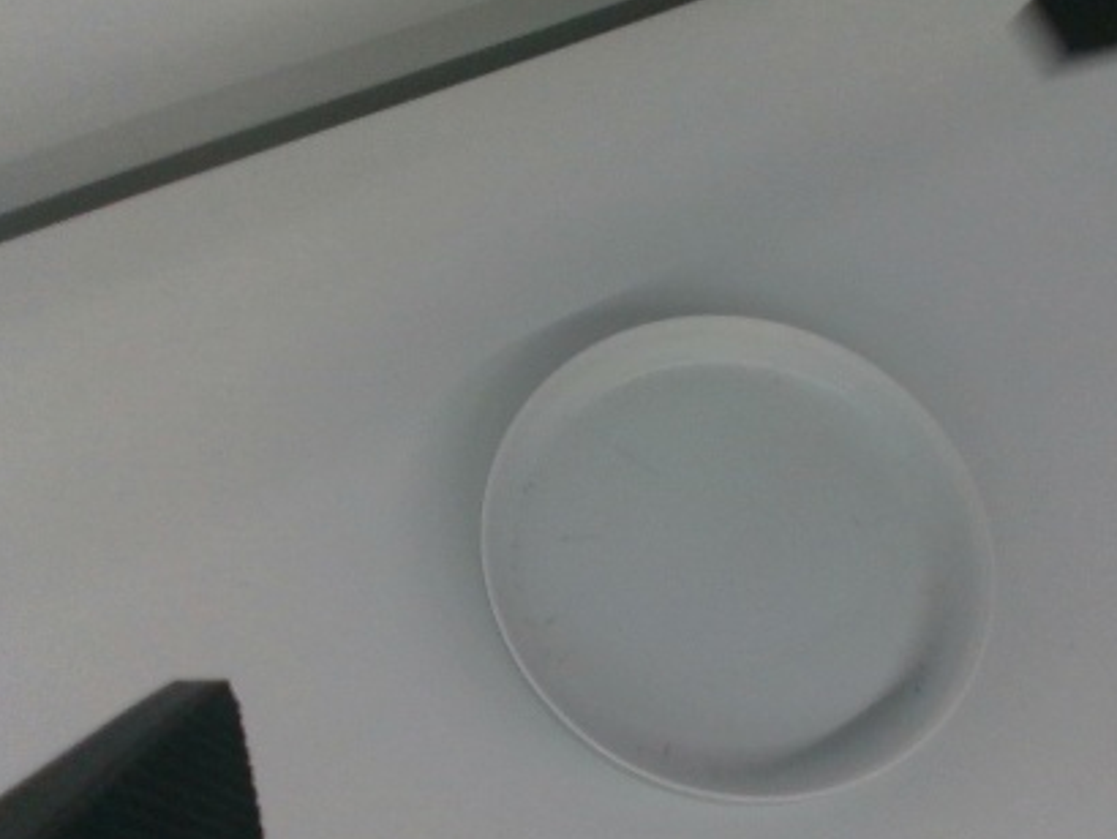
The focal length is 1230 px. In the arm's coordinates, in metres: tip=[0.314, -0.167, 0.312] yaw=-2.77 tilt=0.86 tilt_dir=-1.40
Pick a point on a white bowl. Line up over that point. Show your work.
White bowl: pixel (736, 557)
Going straight down, the gripper lands: below the image
Offset right in the image ≈ 0.080 m
Offset up in the image ≈ 0.139 m
Image right, in the arm's axes = (cos(yaw), sin(yaw)) = (cos(-2.77), sin(-2.77)) = (-0.932, -0.363)
Image up, in the arm's axes = (-sin(yaw), cos(yaw)) = (0.363, -0.932)
Move = offset right · image right + offset up · image up = 0.080 · (-0.932, -0.363) + 0.139 · (0.363, -0.932) = (-0.024, -0.159) m
Goal = tip + move = (0.314, -0.167) + (-0.024, -0.159) = (0.290, -0.326) m
Length of the move = √((-0.024)² + (-0.159)²) = 0.161 m
Lined up before the move (within 0.02 m)? 0.161 ≥ 0.02, so no
